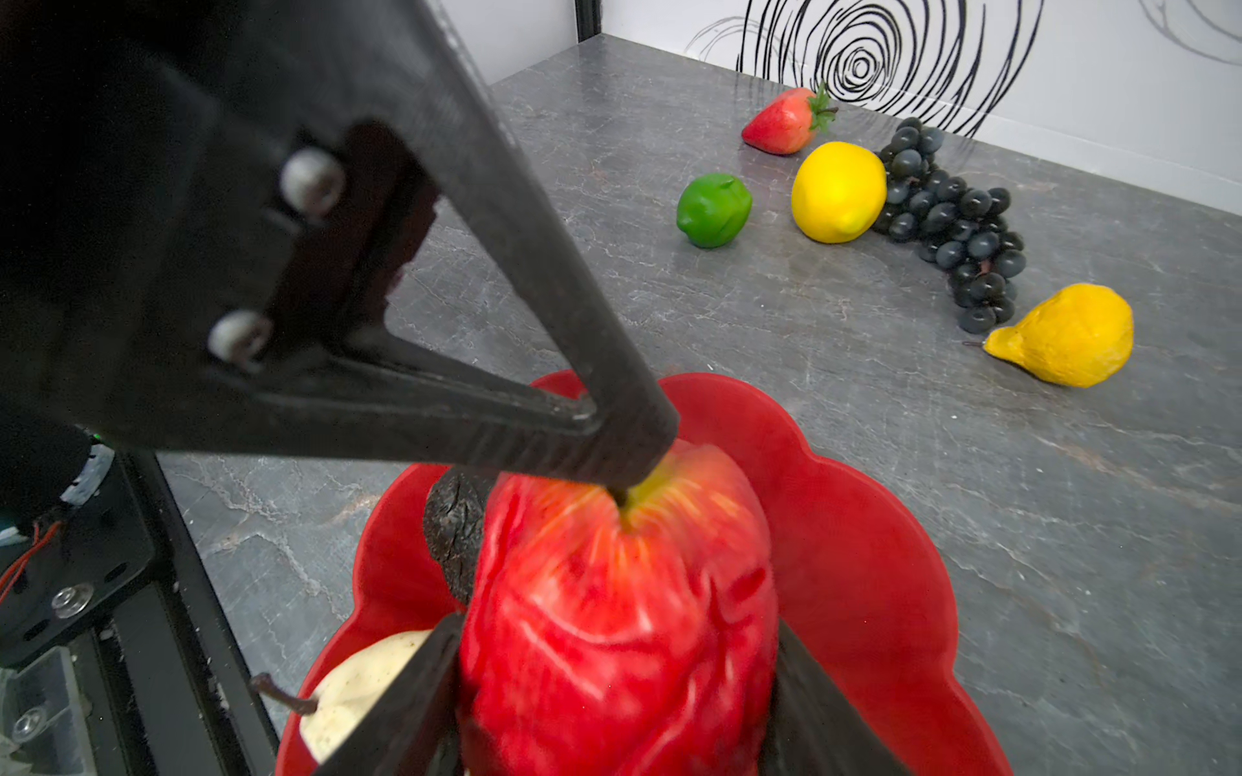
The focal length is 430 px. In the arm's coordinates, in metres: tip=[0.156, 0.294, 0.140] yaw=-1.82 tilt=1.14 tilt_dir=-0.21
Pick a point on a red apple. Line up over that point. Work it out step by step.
Red apple: at (618, 604)
Going straight down, the gripper lands at: (602, 633)
Offset right in the image ~ 0.005 m
Offset up in the image ~ -0.003 m
Image right, in the arm's axes = (cos(yaw), sin(yaw)) = (cos(-1.82), sin(-1.82)) = (-0.247, -0.969)
Image up, in the arm's axes = (-sin(yaw), cos(yaw)) = (0.969, -0.247)
Move = offset right * image right + offset up * image up = 0.005 * (-0.247, -0.969) + (-0.003) * (0.969, -0.247) = (-0.004, -0.004) m
New position = tip + move = (0.156, 0.294) + (-0.004, -0.004) = (0.152, 0.290) m
Distance to move = sqrt((-0.004)**2 + (-0.004)**2) = 0.006 m
Lined up to begin with (within 0.02 m)? 0.006 < 0.02, so yes
